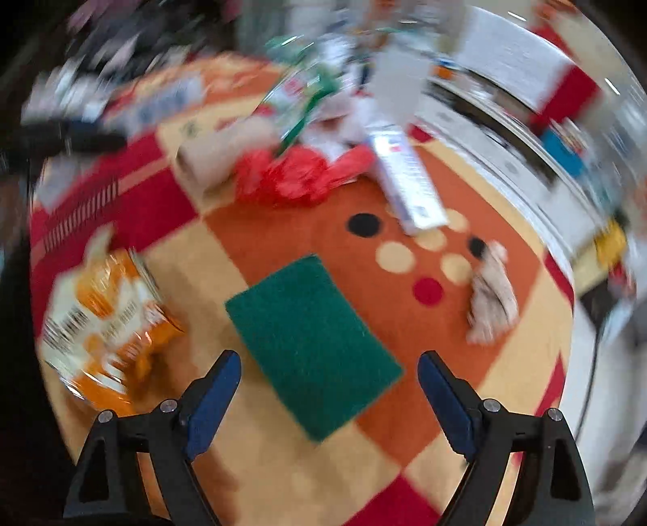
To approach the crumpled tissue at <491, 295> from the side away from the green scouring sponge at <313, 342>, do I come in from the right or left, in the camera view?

Right.

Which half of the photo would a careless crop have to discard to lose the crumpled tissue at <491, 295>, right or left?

Right.

